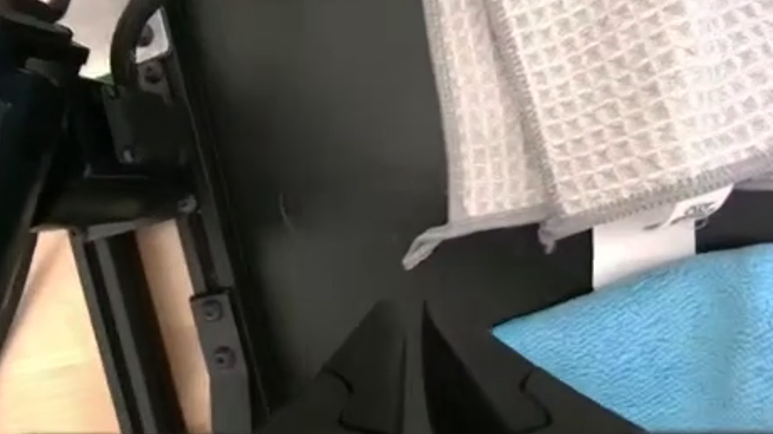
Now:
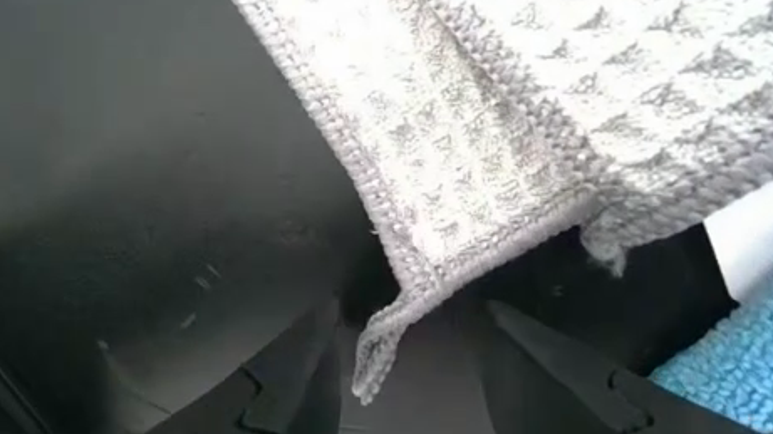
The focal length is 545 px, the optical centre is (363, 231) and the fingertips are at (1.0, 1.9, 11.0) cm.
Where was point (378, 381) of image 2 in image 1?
[421, 254]
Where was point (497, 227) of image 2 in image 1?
[504, 210]
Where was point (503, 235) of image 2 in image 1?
[505, 215]
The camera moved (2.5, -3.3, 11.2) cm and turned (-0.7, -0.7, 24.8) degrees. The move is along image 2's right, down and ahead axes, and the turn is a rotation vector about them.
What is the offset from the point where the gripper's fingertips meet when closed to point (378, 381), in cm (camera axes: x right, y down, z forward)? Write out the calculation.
Same point in image 1: (421, 254)
Lens distortion: small
With the camera's turn undone = (421, 254) rotated by (0.7, 0.7, -24.8) degrees = (430, 220)
Disparity in y = 220 - 381 = -161 px
Pixels from centre = 220 - 231 = -11 px
Depth = (focal length * move down - pixels from centre * move ahead) / disparity = (545 * (-3.3) - (-11) * 11.2) / (-161) = (-1798.5 - (-123.2)) / (-161) = -1675.3 / (-161) = 10.4 cm
Right of the camera = (x - centre x) * depth / focal length = (378 - 363) * 10.4 / 545 = 0.3 cm
Down from the camera = (y - centre y) * depth / focal length = (381 - 231) * 10.4 / 545 = 2.9 cm
Offset = (right, down, depth) - fingertips = (0.3, 2.9, 10.4) - (1.0, 1.9, 11.0) = (-0.7, 1.0, -0.6) cm
Between the fingers? yes
